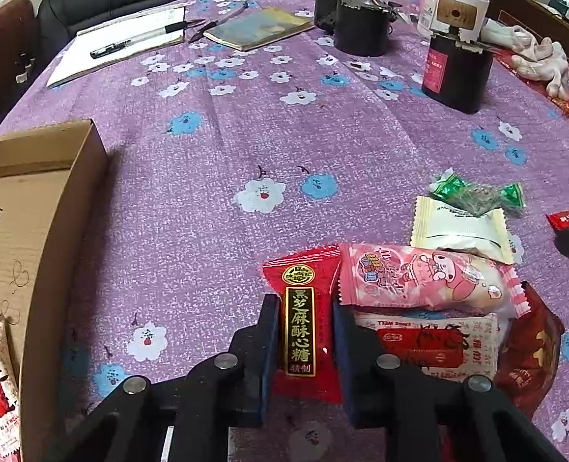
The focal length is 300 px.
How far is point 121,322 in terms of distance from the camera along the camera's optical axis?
125 mm

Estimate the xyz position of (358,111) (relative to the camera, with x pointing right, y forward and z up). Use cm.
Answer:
(5.3, 20.0, 8.6)

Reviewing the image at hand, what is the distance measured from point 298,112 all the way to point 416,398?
0.188m

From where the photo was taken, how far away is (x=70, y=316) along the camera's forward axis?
0.405 feet

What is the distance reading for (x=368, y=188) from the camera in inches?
6.47

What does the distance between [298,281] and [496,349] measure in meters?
0.091

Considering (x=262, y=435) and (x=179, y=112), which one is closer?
(x=262, y=435)

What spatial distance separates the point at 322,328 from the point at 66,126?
188 mm

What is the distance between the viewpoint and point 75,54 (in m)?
0.291

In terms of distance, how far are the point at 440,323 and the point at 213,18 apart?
419 millimetres

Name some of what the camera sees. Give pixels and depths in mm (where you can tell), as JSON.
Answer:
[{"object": "cardboard box", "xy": [39, 200]}, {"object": "white packet", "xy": [461, 230], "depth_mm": 134}, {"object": "green candy", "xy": [476, 193], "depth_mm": 144}, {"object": "pink packet", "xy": [422, 284], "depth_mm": 118}]

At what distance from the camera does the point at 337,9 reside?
0.237m

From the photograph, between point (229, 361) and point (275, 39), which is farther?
point (275, 39)

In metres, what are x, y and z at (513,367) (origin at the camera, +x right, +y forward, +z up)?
(0.094, 0.089, -0.058)

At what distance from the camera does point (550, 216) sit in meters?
0.155

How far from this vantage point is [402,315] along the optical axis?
0.115 metres

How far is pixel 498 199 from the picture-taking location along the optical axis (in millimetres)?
143

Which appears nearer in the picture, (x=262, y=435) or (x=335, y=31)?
(x=262, y=435)
